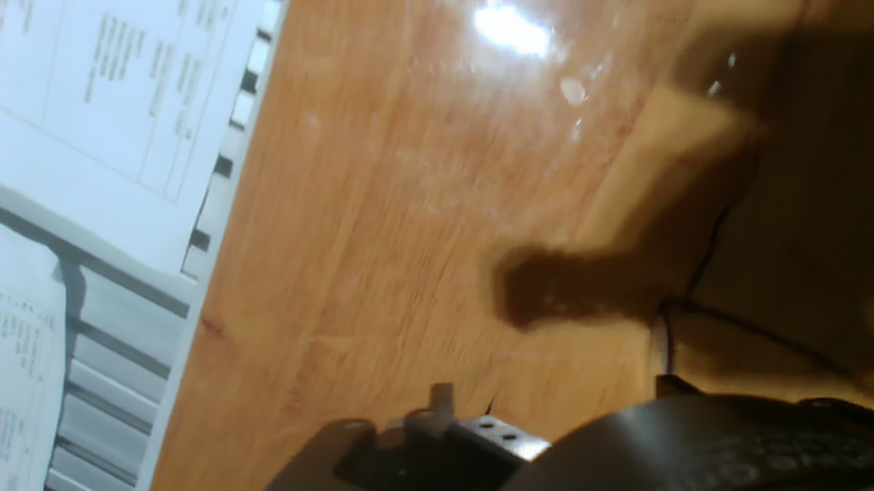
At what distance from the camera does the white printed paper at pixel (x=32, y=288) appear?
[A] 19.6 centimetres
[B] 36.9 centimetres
[B]
